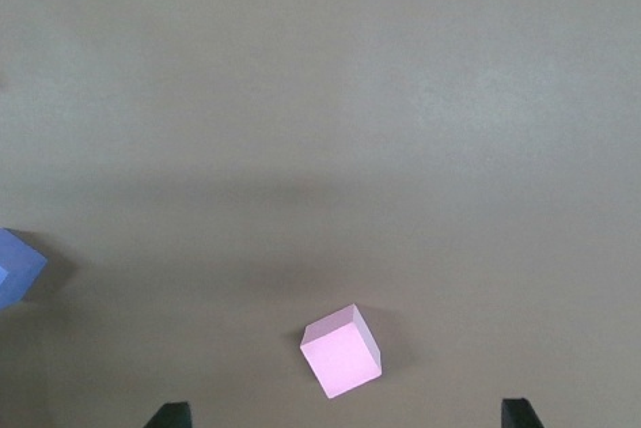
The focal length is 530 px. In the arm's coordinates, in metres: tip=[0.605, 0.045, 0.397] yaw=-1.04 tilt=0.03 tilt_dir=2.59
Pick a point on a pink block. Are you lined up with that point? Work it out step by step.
Pink block: pixel (340, 348)
Where the gripper would land: (380, 222)
Offset right in the image ≈ -0.040 m
Offset up in the image ≈ -0.115 m
Image right, in the arm's axes = (cos(yaw), sin(yaw)) = (cos(-1.04), sin(-1.04)) = (0.506, -0.862)
Image up, in the arm's axes = (-sin(yaw), cos(yaw)) = (0.862, 0.506)
Move = offset right · image right + offset up · image up = -0.040 · (0.506, -0.862) + (-0.115) · (0.862, 0.506) = (-0.119, -0.024) m
Target = tip + move = (0.605, 0.045) + (-0.119, -0.024) = (0.486, 0.021) m
Distance to move = √((-0.119)² + (-0.024)²) = 0.121 m
Lined up (within 0.02 m)? 0.121 ≥ 0.02, so no
